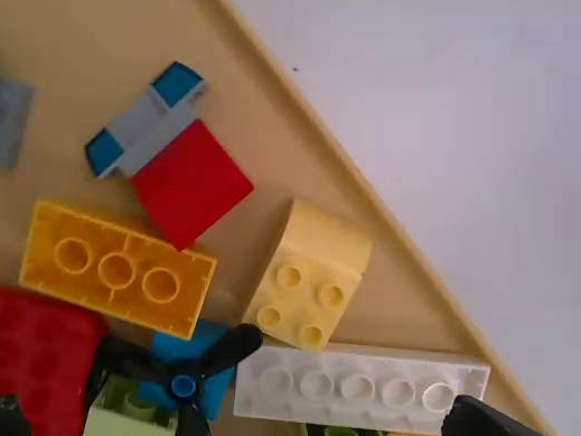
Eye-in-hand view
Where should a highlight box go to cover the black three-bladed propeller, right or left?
left

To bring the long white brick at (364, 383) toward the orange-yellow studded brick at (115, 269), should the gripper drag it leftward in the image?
yes

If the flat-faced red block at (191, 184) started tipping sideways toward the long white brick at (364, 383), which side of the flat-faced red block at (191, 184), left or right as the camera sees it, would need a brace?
right

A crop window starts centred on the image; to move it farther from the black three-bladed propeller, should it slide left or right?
right

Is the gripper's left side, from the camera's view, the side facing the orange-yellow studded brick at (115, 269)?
yes

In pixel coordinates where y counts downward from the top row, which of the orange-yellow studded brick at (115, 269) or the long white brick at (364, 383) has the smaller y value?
the orange-yellow studded brick

